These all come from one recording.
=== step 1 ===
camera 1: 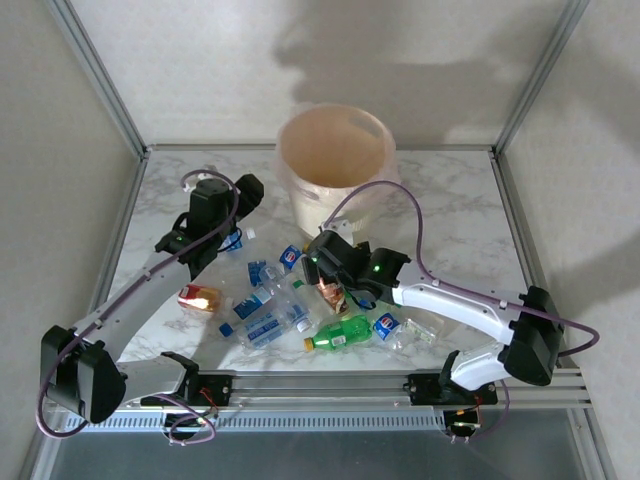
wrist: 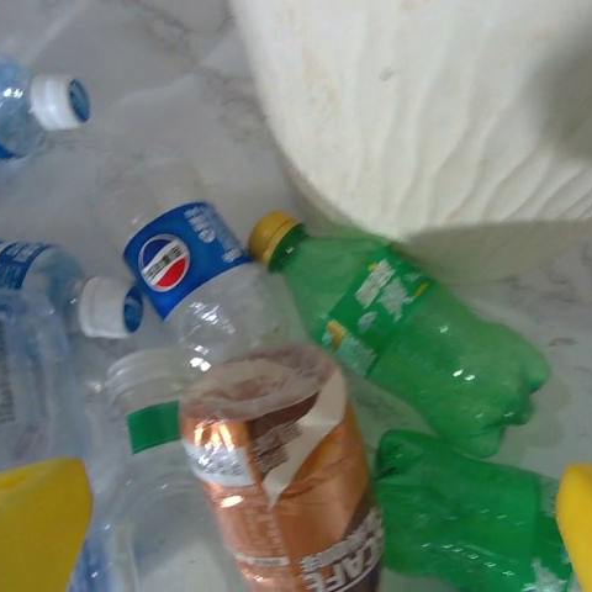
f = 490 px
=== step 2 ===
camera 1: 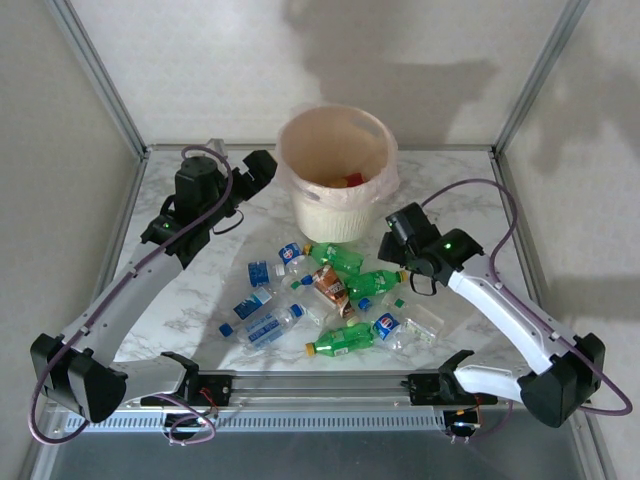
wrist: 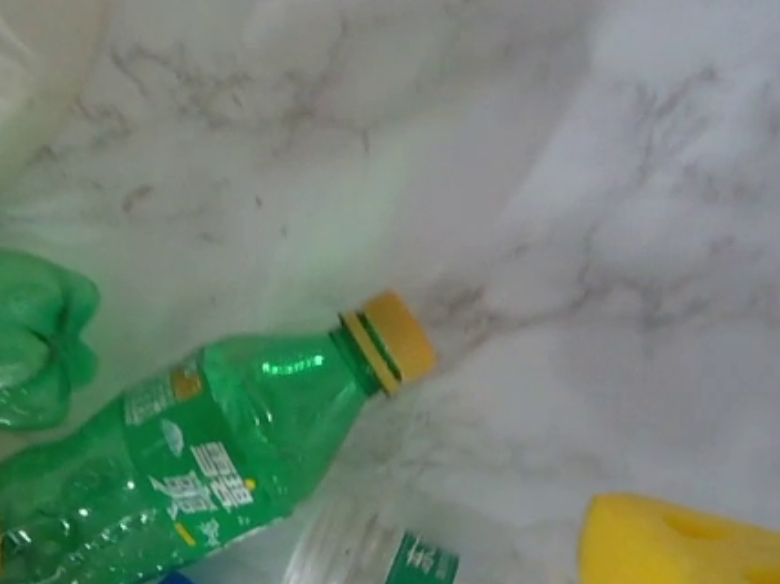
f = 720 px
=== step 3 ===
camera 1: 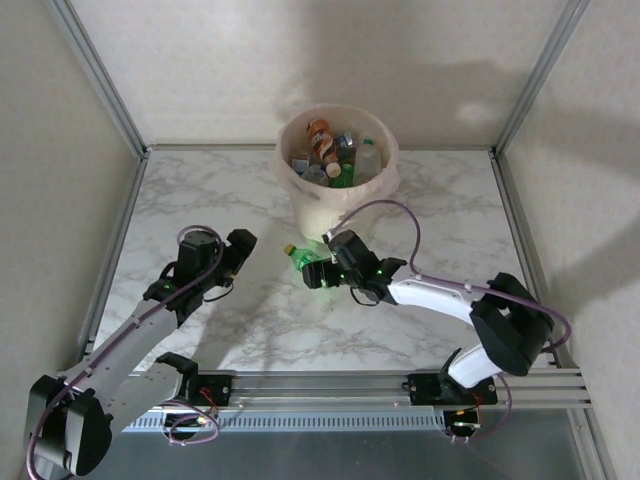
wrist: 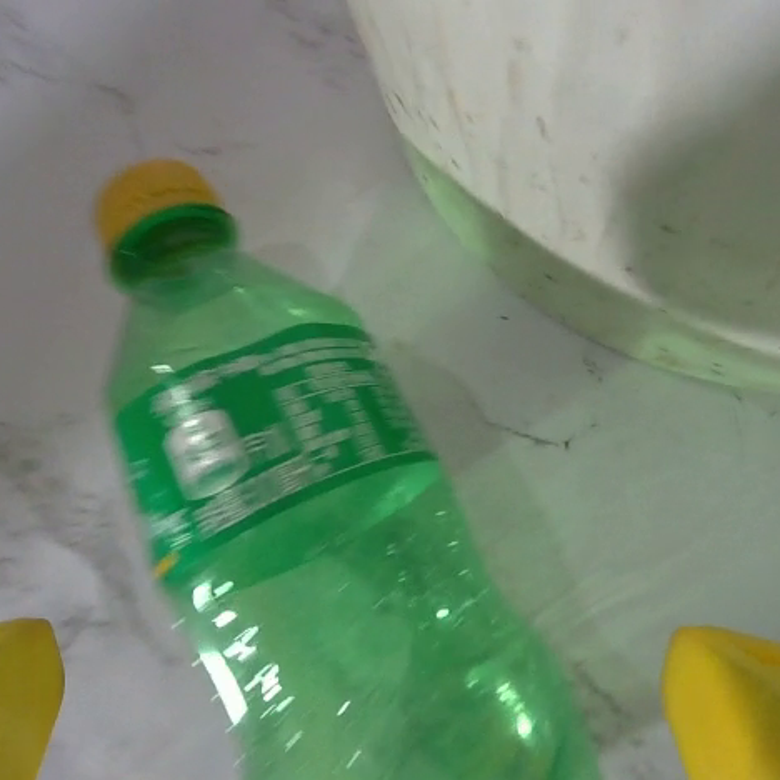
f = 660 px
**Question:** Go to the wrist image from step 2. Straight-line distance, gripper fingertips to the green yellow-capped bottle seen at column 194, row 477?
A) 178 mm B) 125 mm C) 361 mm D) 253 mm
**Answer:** B

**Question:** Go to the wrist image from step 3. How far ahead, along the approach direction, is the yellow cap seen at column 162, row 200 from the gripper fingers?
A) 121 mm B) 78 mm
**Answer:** B

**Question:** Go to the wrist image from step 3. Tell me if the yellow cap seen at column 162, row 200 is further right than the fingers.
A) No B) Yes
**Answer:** A

